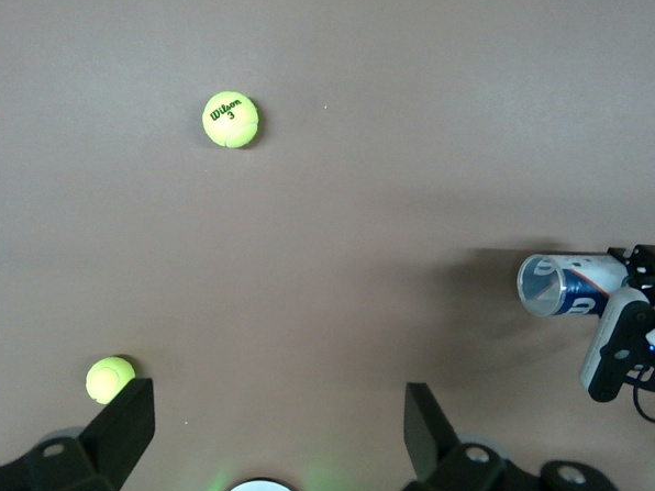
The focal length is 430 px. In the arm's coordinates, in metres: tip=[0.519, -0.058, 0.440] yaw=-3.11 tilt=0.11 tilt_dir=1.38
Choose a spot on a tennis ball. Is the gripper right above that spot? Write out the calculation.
Tennis ball: at (231, 120)
Where the gripper would land: (307, 226)
Offset right in the image ≈ -0.087 m
Offset up in the image ≈ 0.142 m
Image right, in the arm's axes = (cos(yaw), sin(yaw)) = (cos(-3.11), sin(-3.11)) = (-1.000, -0.032)
Image up, in the arm's axes = (-sin(yaw), cos(yaw)) = (0.032, -1.000)
Move = offset right × image right + offset up × image up = -0.087 × (-1.000, -0.032) + 0.142 × (0.032, -1.000) = (0.092, -0.139) m
Target = tip + move = (0.519, -0.058) + (0.092, -0.139) = (0.611, -0.197) m
Distance to move = √(0.092² + (-0.139)²) = 0.167 m
Lined up (within 0.02 m)? 0.167 ≥ 0.02, so no
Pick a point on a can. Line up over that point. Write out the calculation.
Can: at (573, 285)
Where the gripper would land: (307, 226)
Offset right in the image ≈ 0.293 m
Offset up in the image ≈ -0.046 m
Image right, in the arm's axes = (cos(yaw), sin(yaw)) = (cos(-3.11), sin(-3.11)) = (-1.000, -0.032)
Image up, in the arm's axes = (-sin(yaw), cos(yaw)) = (0.032, -1.000)
Move = offset right × image right + offset up × image up = 0.293 × (-1.000, -0.032) + (-0.046) × (0.032, -1.000) = (-0.294, 0.037) m
Target = tip + move = (0.519, -0.058) + (-0.294, 0.037) = (0.225, -0.021) m
Distance to move = √((-0.294)² + 0.037²) = 0.296 m
Lined up already (within 0.02 m)? 0.296 ≥ 0.02, so no
